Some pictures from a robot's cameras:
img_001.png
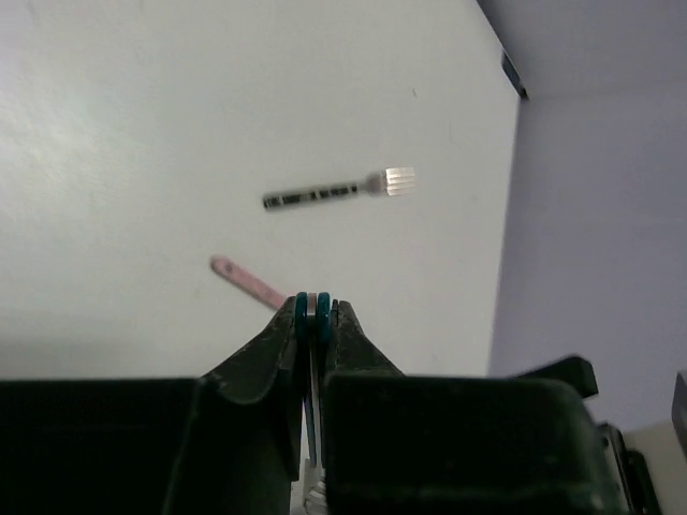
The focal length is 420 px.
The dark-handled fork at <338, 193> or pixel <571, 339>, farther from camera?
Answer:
pixel <571, 339>
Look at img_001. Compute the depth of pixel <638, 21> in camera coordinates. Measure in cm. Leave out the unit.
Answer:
65.2
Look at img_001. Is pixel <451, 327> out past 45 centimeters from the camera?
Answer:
yes
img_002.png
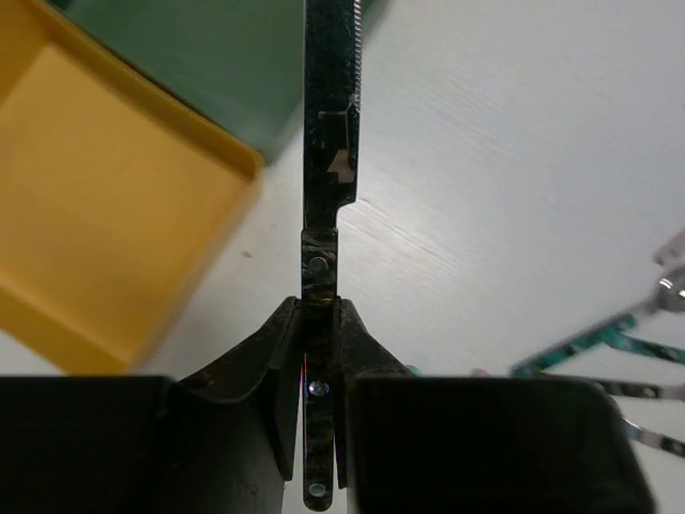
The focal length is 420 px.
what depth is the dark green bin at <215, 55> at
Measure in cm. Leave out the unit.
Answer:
32.3
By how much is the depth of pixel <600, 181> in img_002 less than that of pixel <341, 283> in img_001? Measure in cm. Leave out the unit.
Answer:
8.2
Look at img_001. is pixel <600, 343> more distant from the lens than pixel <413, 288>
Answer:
yes
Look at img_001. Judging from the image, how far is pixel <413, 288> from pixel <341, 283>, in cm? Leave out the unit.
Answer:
14.9
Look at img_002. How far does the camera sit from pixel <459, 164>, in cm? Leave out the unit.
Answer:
34.5
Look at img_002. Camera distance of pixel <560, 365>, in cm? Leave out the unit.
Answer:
35.3
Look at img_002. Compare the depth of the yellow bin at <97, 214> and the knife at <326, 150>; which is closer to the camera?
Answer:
knife
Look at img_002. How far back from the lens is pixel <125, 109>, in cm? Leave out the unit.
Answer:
31.5
